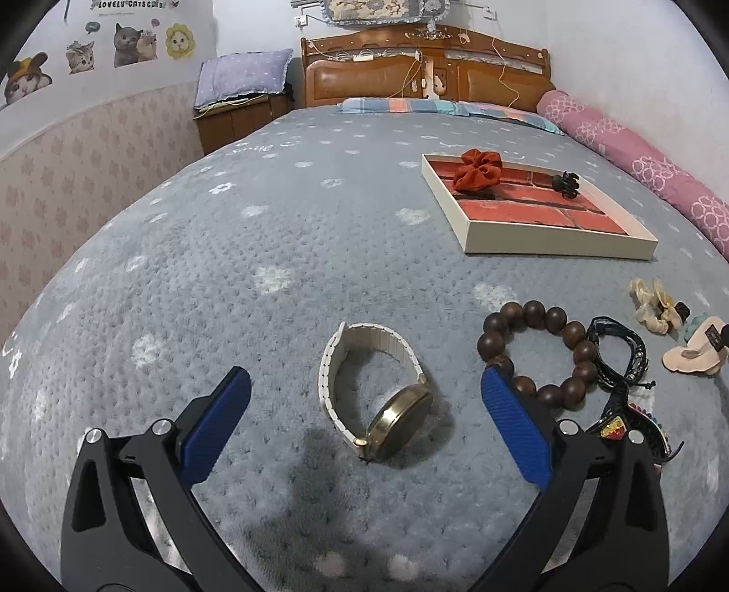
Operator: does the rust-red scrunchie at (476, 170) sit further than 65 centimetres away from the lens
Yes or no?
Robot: No
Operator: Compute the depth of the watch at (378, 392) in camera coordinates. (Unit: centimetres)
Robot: 15.7 centimetres
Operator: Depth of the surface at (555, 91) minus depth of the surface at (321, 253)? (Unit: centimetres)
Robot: 89.2 centimetres
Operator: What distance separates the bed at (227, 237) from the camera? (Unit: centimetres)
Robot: 29.1 centimetres
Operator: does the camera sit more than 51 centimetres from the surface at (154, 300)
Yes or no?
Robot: No
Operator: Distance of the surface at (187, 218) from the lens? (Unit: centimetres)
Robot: 34.4 centimetres
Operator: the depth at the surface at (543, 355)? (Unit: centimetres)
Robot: 16.6 centimetres
